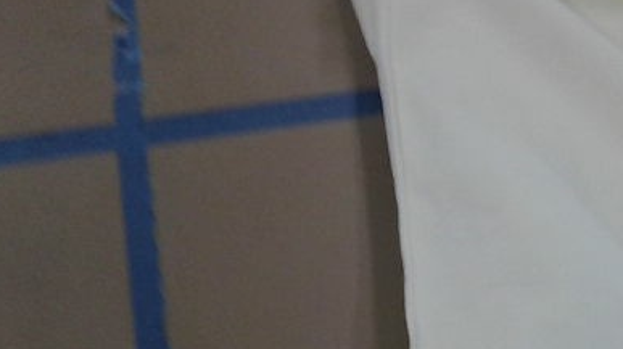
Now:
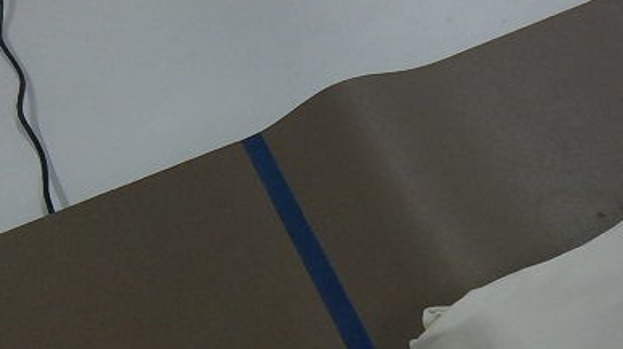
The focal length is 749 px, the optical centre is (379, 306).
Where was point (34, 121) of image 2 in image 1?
out of view
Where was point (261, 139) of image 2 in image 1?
out of view
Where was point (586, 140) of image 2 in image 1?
out of view
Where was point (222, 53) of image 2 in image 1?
out of view
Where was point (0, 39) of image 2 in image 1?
out of view
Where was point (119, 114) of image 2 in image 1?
out of view
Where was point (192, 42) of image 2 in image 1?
out of view
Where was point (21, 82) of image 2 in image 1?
out of view
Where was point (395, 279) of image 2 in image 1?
out of view
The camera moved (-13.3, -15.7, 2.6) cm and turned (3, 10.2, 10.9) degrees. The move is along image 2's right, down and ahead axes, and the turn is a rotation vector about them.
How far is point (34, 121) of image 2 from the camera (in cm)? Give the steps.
Match in image 1: out of view, so can't triangulate
Estimated depth ≈ 51.6 cm
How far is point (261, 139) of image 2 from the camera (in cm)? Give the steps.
Match in image 1: out of view, so can't triangulate
Estimated depth ≈ 35.8 cm
